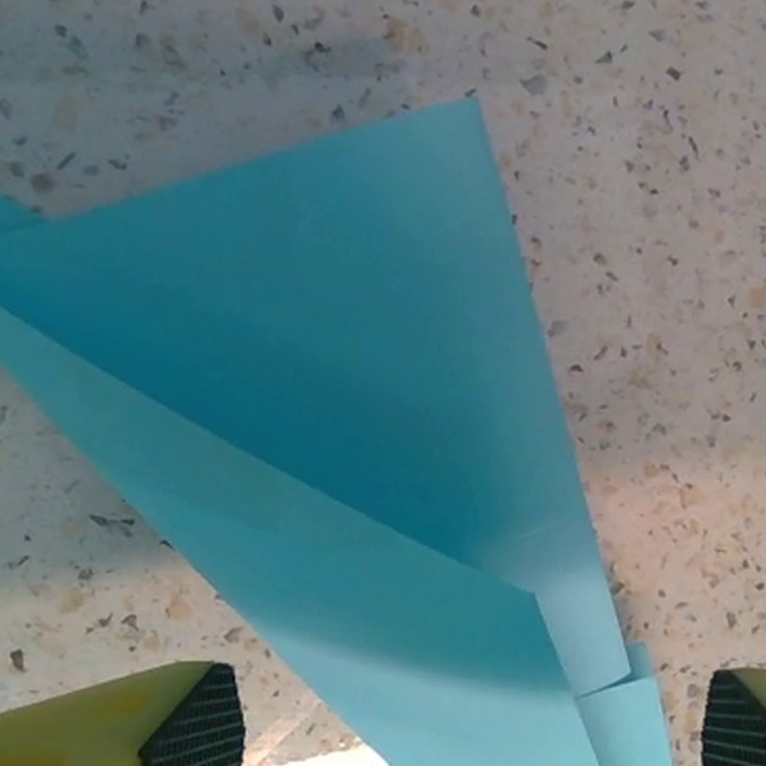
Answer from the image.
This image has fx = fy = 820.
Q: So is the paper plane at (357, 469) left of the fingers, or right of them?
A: Left.
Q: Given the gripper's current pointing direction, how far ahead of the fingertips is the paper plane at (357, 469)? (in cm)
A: 4.9 cm.
